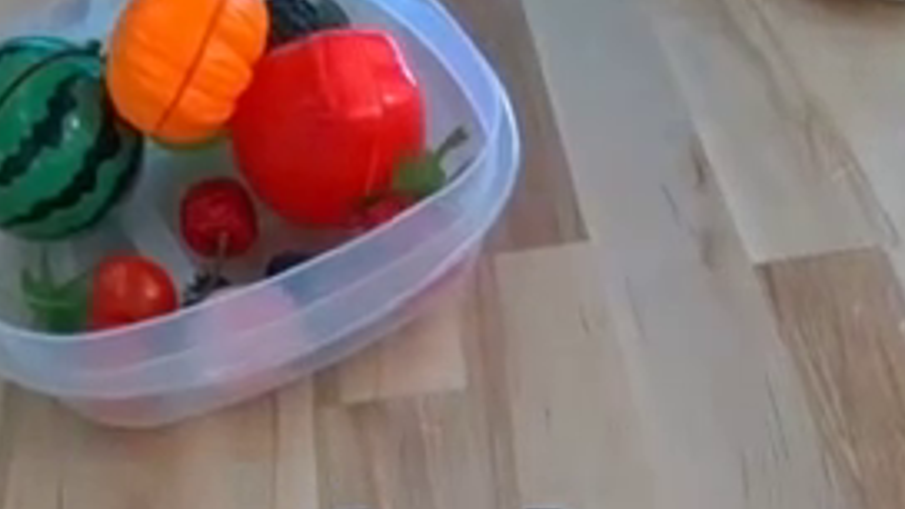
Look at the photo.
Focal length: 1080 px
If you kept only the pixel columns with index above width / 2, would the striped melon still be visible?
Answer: No.
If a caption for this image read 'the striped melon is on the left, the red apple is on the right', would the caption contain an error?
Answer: No.
